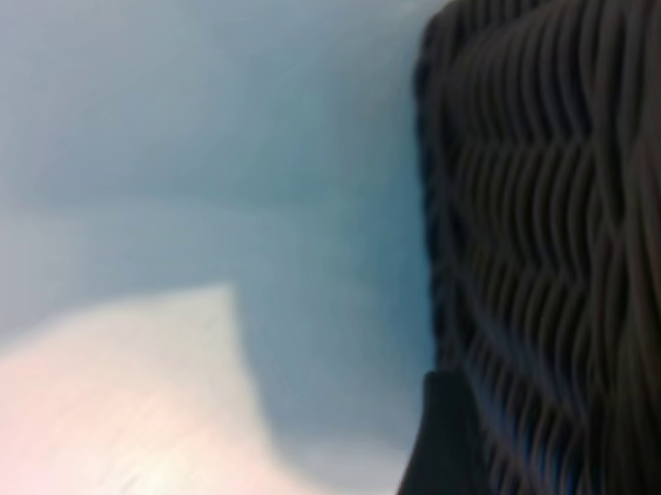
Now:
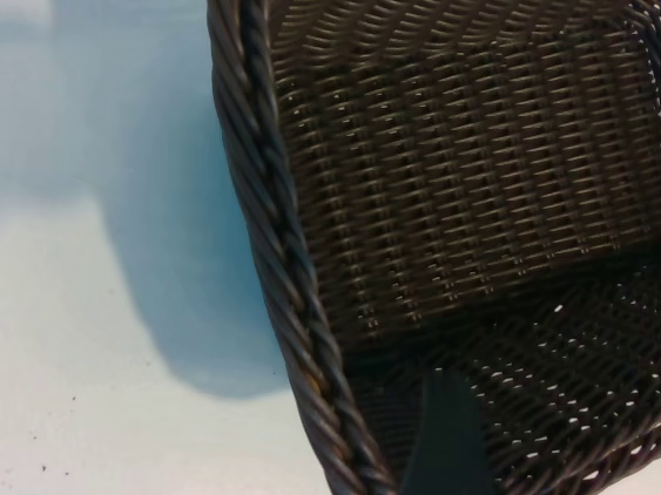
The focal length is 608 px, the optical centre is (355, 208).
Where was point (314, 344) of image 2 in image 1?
moved
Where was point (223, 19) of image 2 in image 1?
moved
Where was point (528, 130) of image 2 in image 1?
out of view
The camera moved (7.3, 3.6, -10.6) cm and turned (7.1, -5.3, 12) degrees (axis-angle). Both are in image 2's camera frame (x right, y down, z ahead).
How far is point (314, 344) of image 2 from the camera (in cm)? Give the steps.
Same point in image 1: it moved, so can't triangulate
Estimated depth ≈ 13.4 cm
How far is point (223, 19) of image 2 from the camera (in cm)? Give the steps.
Same point in image 1: it moved, so can't triangulate
Estimated depth ≈ 13.3 cm
